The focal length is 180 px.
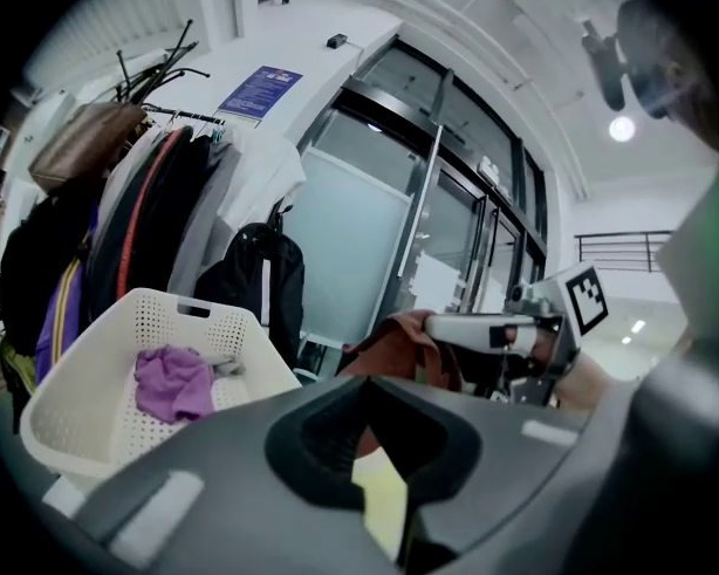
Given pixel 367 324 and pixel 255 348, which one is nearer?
pixel 255 348

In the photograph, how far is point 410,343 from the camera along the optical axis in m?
0.16

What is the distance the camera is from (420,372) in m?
0.15

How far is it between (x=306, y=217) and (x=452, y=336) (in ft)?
3.78

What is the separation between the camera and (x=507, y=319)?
0.13 meters

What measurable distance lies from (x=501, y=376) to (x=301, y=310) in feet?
1.82

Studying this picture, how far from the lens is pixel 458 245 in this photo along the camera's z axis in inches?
56.95

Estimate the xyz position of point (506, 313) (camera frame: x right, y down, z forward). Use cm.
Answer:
(16.9, 3.0, 16.7)

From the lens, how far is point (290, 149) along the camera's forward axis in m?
0.58

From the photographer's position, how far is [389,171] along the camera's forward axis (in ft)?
4.24

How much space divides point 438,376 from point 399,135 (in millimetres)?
1849

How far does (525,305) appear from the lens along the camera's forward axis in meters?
0.15

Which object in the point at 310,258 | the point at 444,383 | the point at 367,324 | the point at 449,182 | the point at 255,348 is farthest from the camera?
the point at 449,182

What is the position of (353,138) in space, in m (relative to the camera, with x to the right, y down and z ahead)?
(-0.058, -1.209, 1.183)

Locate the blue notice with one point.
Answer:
(259,91)

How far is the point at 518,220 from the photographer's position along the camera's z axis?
1670mm

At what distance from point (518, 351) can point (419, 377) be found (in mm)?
96

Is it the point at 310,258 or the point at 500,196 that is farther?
the point at 500,196
